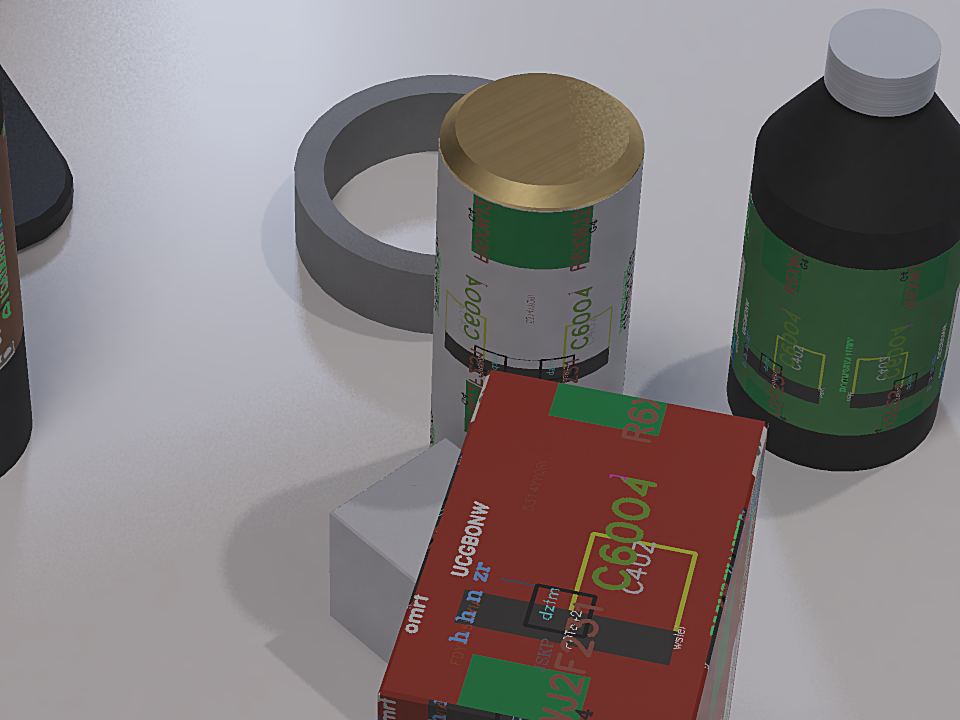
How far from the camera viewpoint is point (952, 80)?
1.053 meters

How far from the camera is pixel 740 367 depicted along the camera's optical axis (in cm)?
92.2

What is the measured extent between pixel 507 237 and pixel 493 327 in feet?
0.107

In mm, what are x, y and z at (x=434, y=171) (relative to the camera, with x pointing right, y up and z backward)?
(-14, 60, -1012)

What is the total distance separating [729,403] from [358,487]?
0.374ft

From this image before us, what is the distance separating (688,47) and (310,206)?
0.166 meters

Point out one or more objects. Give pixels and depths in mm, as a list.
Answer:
- can (532, 240): 812 mm

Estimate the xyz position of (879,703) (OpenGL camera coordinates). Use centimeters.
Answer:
(10.8, -9.3, -86.0)

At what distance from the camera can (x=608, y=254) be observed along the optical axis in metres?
0.824

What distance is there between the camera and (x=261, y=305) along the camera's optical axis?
0.965 m

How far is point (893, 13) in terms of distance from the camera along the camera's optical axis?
86.1cm

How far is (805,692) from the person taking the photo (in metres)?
0.862

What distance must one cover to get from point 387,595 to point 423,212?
7.36 inches

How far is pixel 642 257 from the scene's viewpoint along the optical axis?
0.986 meters

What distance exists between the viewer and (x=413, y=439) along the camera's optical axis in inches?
36.46

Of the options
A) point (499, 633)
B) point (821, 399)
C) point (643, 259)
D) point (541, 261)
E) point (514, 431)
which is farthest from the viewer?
point (643, 259)

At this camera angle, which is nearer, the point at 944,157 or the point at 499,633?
the point at 499,633

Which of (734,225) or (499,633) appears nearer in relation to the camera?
(499,633)
